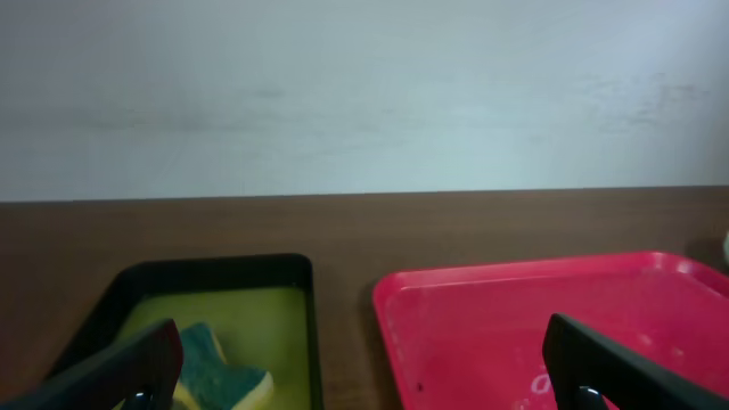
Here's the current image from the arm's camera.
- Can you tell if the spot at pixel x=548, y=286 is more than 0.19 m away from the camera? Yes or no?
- Yes
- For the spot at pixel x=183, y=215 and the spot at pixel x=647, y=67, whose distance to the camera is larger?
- The spot at pixel x=647, y=67
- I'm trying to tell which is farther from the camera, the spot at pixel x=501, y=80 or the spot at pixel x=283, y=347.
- The spot at pixel x=501, y=80
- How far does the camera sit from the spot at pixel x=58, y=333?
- 0.333 m
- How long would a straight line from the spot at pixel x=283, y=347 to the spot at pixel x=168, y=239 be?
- 0.258 m
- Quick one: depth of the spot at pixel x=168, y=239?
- 0.484 m
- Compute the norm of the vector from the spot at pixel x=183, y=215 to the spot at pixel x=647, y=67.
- 0.799 m
